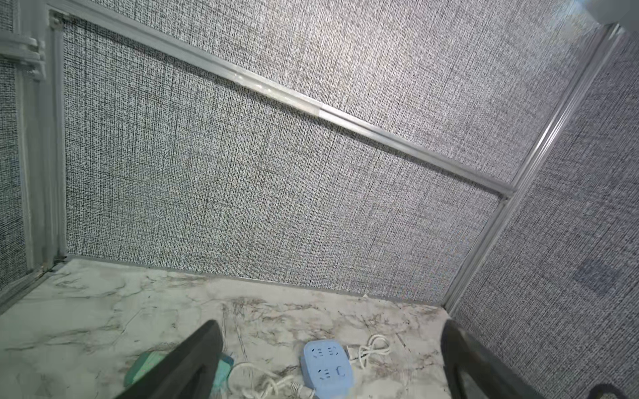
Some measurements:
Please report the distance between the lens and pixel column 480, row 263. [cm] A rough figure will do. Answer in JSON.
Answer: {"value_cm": 79}
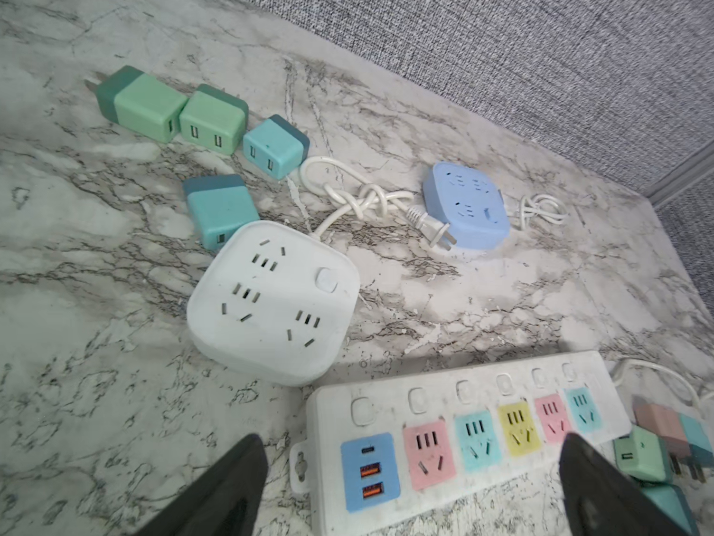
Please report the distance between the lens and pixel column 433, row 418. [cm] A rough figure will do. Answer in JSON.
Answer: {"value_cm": 21}
